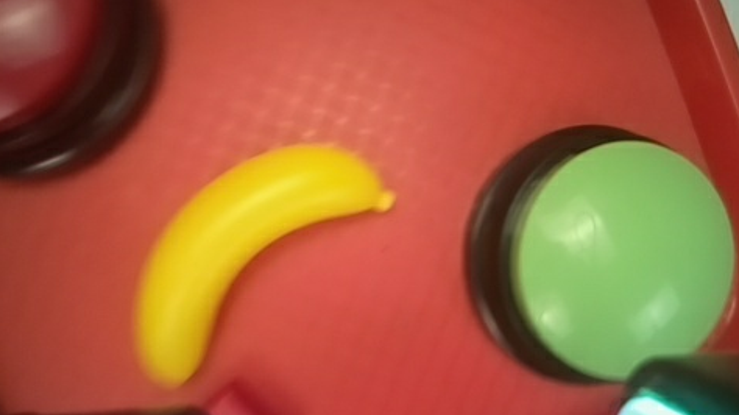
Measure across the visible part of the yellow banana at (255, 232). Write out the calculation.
True size ≈ 8.0 cm
Endpoints: (137, 333), (349, 153)
Size in pixels = √((349 − 137)² + (333 − 153)²) = 278 px
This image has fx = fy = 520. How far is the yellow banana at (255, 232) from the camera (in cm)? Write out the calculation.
Depth = focal length × true size ÷ size in pixels = 520 × 8.0 ÷ 278 = 15.0 cm
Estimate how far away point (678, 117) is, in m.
0.187
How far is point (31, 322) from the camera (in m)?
0.150
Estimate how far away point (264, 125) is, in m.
0.161
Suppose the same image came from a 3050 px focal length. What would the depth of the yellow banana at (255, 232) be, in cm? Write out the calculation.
Depth = focal length × true size ÷ size in pixels = 3050 × 8.0 ÷ 278 = 87.8 cm
